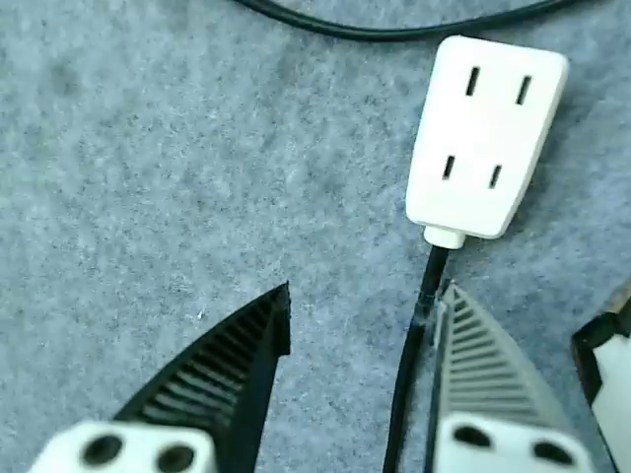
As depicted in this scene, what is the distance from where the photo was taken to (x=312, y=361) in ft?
0.636

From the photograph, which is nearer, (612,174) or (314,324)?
(612,174)

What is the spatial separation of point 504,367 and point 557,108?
8.0 cm

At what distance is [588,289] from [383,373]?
83 millimetres

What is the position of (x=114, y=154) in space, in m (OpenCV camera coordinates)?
(-0.086, -0.037, 0.191)

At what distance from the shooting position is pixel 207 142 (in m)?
0.175

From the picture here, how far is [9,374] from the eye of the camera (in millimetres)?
274

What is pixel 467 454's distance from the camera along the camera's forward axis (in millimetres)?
73

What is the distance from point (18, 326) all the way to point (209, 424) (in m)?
0.229

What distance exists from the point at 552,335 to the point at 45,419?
288 millimetres

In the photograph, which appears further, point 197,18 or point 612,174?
point 197,18

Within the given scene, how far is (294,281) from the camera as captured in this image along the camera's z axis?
18.5 cm

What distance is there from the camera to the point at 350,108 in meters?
0.152

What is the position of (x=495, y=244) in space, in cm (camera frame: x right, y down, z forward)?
(6.1, 0.2, 15.2)

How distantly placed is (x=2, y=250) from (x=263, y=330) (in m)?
0.196

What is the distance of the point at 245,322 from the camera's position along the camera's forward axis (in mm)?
115

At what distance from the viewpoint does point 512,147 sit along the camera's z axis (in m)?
0.127

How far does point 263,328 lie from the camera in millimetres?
115

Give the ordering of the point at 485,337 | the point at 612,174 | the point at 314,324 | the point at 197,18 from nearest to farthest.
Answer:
the point at 485,337, the point at 612,174, the point at 197,18, the point at 314,324

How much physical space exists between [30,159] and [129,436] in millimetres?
182

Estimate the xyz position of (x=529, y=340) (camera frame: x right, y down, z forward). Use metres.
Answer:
(0.076, 0.036, 0.159)

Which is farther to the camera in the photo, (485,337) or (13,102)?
(13,102)

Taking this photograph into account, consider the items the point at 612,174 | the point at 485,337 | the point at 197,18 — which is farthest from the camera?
the point at 197,18
